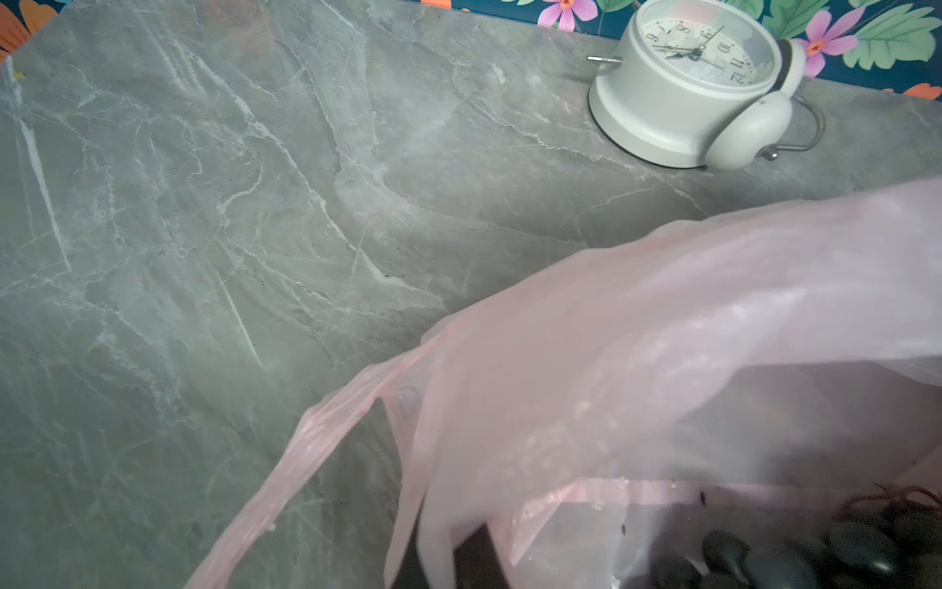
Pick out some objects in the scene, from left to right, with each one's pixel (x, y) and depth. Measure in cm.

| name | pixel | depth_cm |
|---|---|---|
| white alarm clock | [686, 83] | 20.9 |
| dark grape | [723, 551] | 13.6 |

